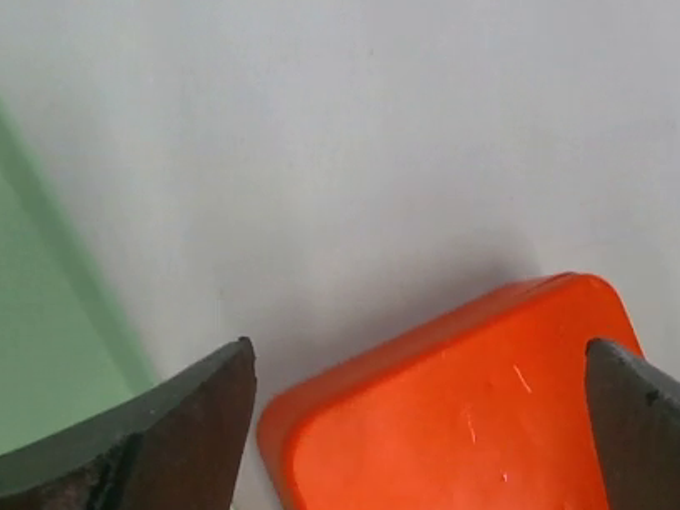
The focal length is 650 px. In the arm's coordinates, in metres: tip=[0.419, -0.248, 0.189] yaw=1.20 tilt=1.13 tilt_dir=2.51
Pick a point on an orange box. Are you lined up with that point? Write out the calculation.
Orange box: pixel (432, 462)
Spot straight below the gripper: (244, 379)
Error right in the picture: about 0.065 m
Error up in the picture: about -0.036 m
Picture right, in the arm's axes = (cos(yaw), sin(yaw)) = (cos(1.20), sin(1.20)) = (0.362, 0.932)
Picture up, in the arm's axes = (-sin(yaw), cos(yaw)) = (-0.932, 0.362)
Move = error right * picture right + error up * picture up = 0.065 * (0.362, 0.932) + (-0.036) * (-0.932, 0.362) = (0.057, 0.048) m
Target = tip + move = (0.419, -0.248) + (0.057, 0.048) = (0.476, -0.200) m
Distance to move = sqrt(0.057^2 + 0.048^2) = 0.075 m
Lined up (within 0.02 m)? 0.075 >= 0.02, so no
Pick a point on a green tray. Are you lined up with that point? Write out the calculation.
Green tray: pixel (14, 320)
Spot straight below the gripper: (244, 379)
Error right in the picture: about -0.094 m
Error up in the picture: about 0.023 m
Picture right, in the arm's axes = (cos(yaw), sin(yaw)) = (cos(1.20), sin(1.20)) = (0.362, 0.932)
Picture up, in the arm's axes = (-sin(yaw), cos(yaw)) = (-0.932, 0.362)
Move = error right * picture right + error up * picture up = -0.094 * (0.362, 0.932) + 0.023 * (-0.932, 0.362) = (-0.055, -0.079) m
Target = tip + move = (0.419, -0.248) + (-0.055, -0.079) = (0.364, -0.327) m
Distance to move = sqrt((-0.055)^2 + (-0.079)^2) = 0.096 m
Lined up (within 0.02 m)? 0.096 >= 0.02, so no
